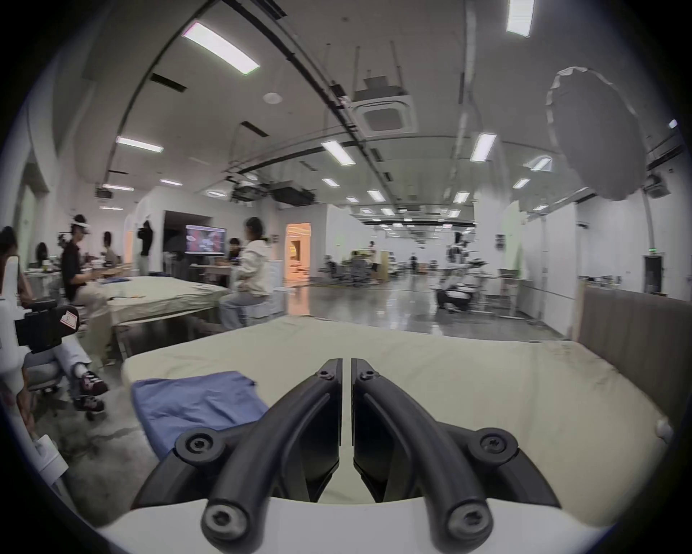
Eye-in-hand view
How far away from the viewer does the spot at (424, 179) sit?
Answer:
7997 millimetres.
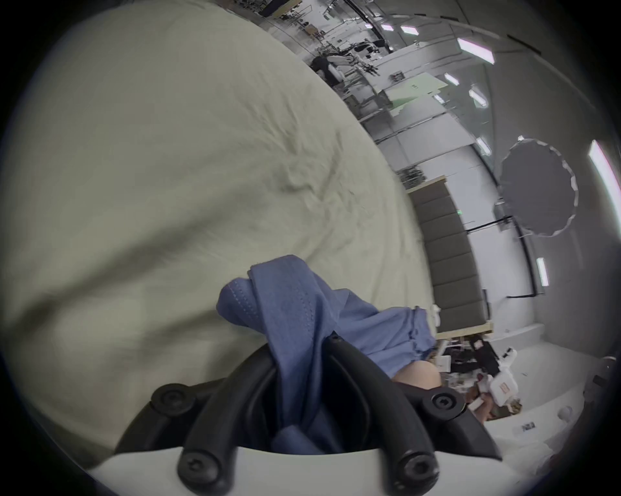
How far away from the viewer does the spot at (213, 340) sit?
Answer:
113 millimetres.
